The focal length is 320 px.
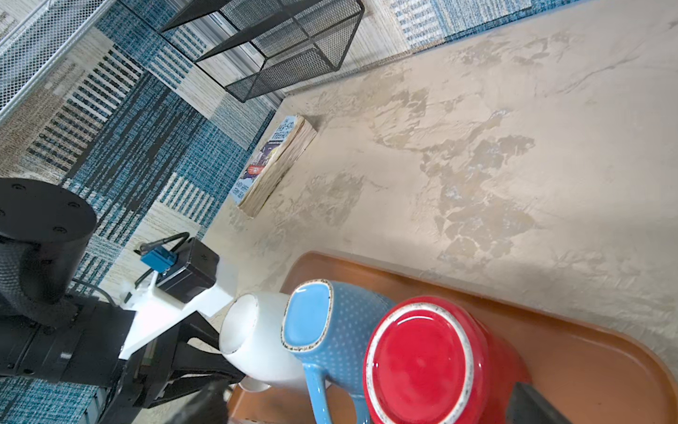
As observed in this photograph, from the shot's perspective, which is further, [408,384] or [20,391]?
[20,391]

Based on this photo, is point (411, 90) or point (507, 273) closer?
point (507, 273)

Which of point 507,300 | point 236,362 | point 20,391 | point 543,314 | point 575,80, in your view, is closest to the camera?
point 543,314

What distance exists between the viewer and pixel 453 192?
33.3 cm

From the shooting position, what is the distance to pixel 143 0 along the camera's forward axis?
70.6 centimetres

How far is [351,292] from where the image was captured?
0.775ft

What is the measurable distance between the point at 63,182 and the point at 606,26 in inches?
33.87

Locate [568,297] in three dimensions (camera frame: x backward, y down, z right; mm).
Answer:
(-217, 59, 169)

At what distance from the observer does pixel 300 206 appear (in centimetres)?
52.6

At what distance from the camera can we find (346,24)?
0.54 m

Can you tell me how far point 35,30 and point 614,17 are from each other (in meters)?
0.84

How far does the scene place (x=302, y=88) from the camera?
0.75 metres

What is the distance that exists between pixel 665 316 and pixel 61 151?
86.4 centimetres

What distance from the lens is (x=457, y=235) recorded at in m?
0.30

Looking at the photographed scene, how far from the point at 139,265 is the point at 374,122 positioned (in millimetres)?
581

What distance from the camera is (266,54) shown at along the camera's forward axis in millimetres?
726

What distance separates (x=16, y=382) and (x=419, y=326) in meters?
0.79

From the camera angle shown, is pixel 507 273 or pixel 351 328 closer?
pixel 351 328

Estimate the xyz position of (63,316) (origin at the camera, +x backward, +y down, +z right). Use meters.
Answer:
(-0.237, 0.068, -0.189)

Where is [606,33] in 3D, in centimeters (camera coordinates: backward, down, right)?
(-30.2, -16.9, 27.0)

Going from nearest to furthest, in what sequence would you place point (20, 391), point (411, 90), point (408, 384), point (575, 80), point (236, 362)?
point (408, 384) < point (236, 362) < point (575, 80) < point (411, 90) < point (20, 391)

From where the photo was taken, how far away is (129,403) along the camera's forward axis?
23.8 cm

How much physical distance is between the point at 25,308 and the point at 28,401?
62.2 centimetres
